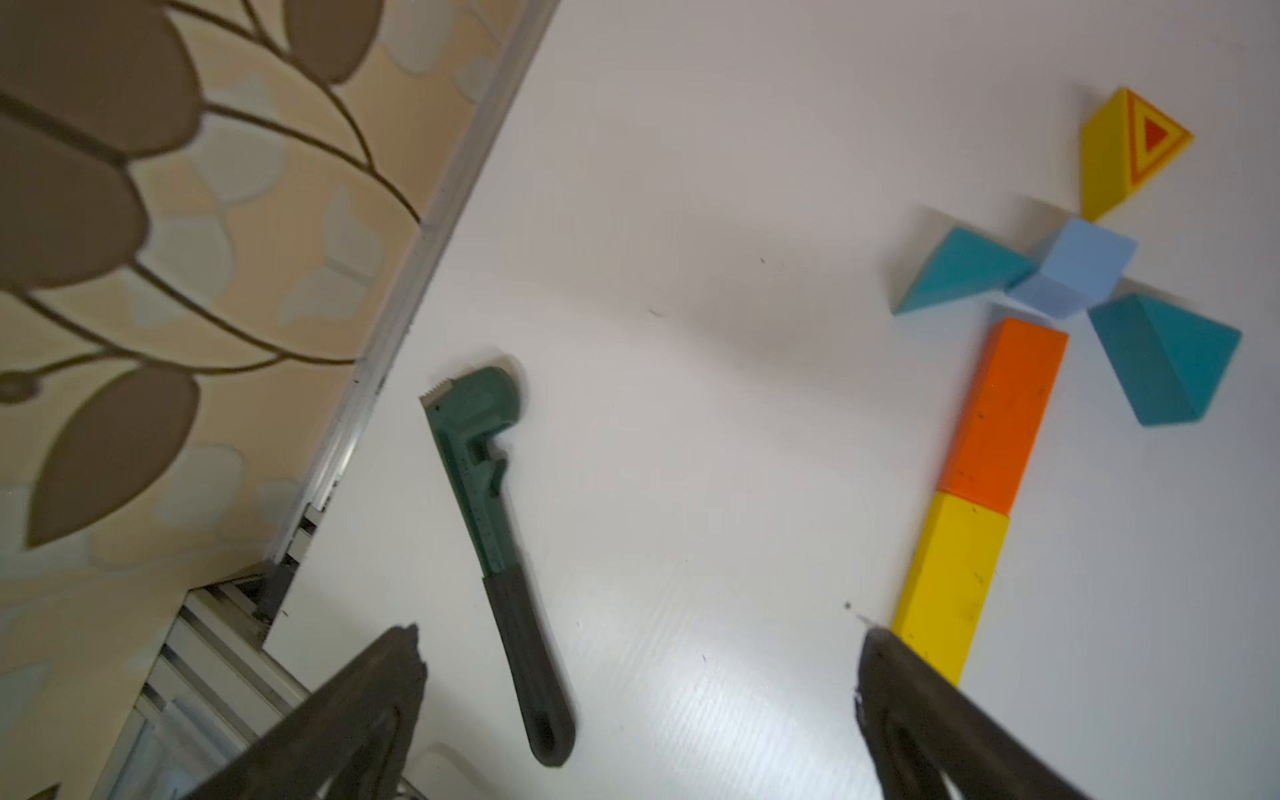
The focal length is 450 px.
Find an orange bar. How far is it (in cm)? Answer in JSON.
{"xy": [1024, 351], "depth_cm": 22.2}
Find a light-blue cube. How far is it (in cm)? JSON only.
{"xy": [1082, 257], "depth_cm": 20.8}
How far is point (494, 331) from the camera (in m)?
0.308
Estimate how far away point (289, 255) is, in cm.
28.2
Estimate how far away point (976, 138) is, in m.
0.253
